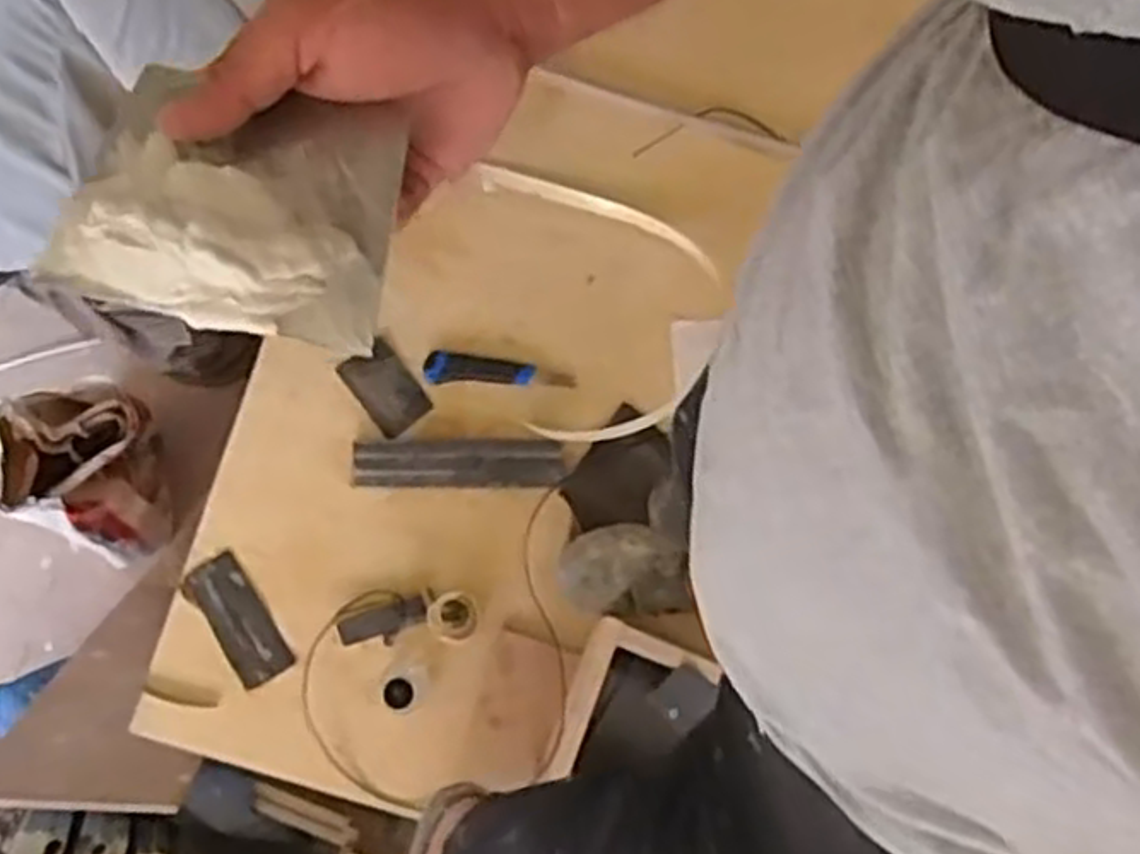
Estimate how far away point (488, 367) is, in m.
1.35
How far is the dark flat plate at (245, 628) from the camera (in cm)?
127.7
